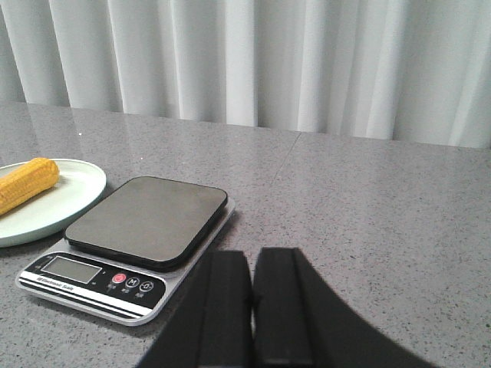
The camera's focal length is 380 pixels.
**Is the measured width of the scale at (118, 264) above 40 centimeters? True or false?**
false

**The corn remains still. In the picture, must the scale at (118, 264) travel down or up to get to it?**
up

**Taking the corn as the fixed target, in which direction, right or left, must the scale at (118, 264) travel within the frame?**
left

